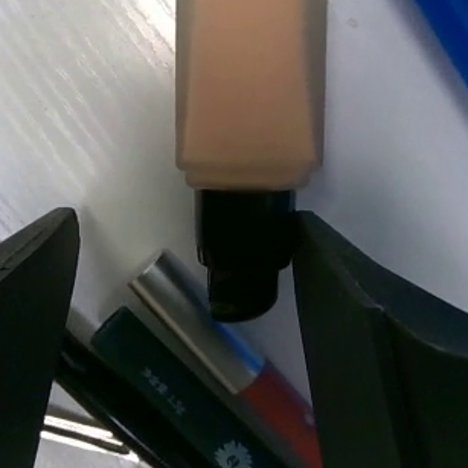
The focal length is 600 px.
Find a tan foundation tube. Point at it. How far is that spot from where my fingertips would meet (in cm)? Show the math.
Where the fingertips would meet: pixel (182, 223), depth ~ 14.9 cm
Tan foundation tube: pixel (250, 14), depth ~ 12.8 cm
Forward = object depth - fingertip depth = 12.8 - 14.9 = -2.1 cm
Right of the fingertips ~ 1.5 cm
Down from the fingertips ~ -4.7 cm
Straight-line distance = sqrt(forward**2 + right**2 + down**2) = sqrt((-2.1)**2 + 1.5**2 + (-4.7)**2) = 5.4 cm
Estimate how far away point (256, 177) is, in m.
0.131
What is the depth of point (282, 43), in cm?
12.8
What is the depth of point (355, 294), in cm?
9.0
